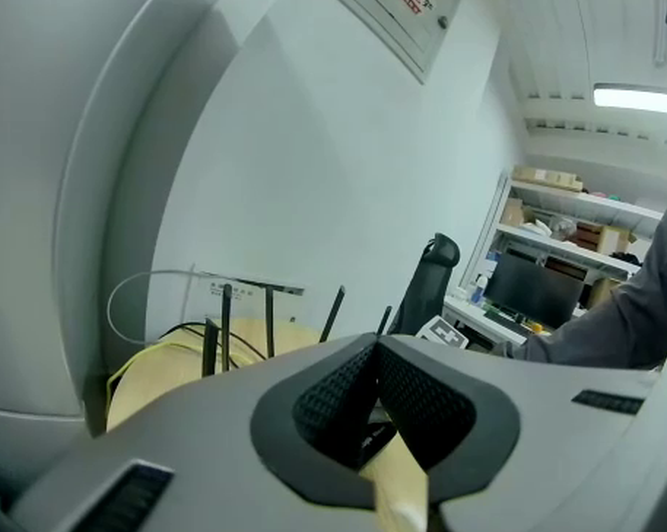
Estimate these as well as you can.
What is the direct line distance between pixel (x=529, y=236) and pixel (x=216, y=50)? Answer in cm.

~220.8 centimeters

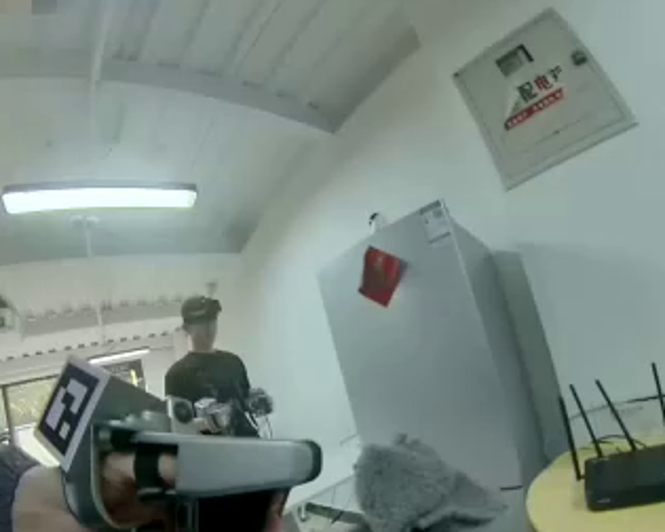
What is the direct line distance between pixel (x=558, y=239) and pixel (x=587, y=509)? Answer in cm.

~82.1 centimeters

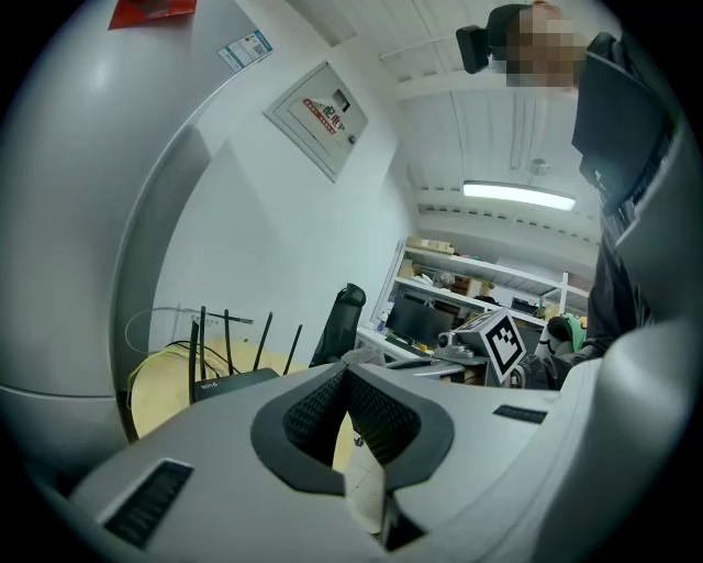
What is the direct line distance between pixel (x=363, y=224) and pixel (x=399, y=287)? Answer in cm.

~155.9 centimeters

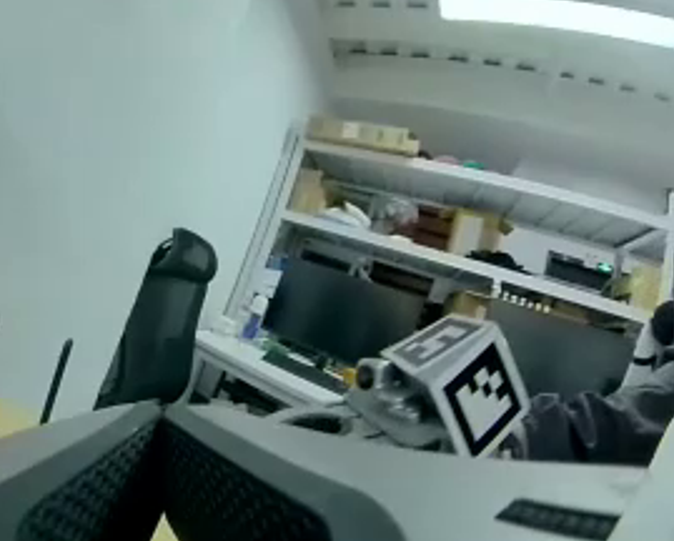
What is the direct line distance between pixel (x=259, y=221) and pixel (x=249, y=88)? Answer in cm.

~77.0 centimeters

